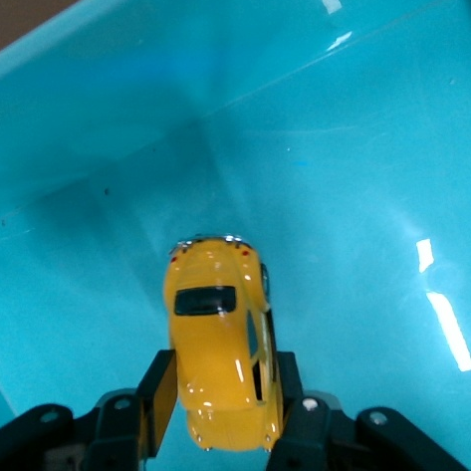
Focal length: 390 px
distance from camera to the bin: 6 inches.
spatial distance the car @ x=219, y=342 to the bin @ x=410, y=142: 5 inches.
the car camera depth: 6 inches.
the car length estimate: 3 inches.
